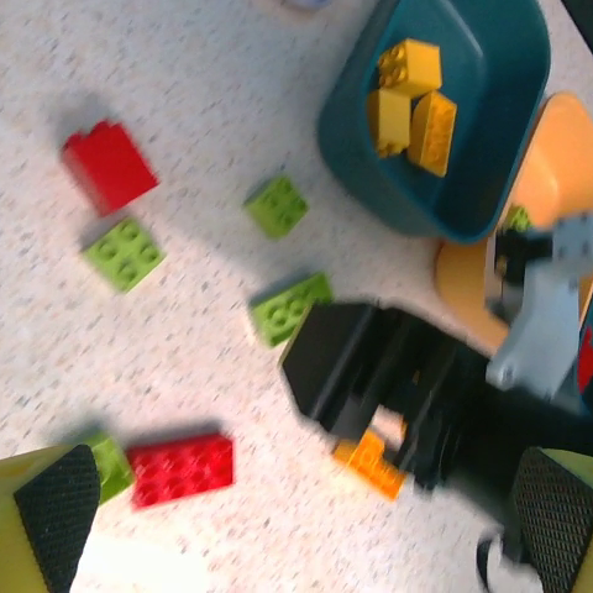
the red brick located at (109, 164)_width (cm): 3.8
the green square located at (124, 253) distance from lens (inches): 10.5
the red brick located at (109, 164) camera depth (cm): 25.2
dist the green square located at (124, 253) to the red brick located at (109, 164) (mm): 48
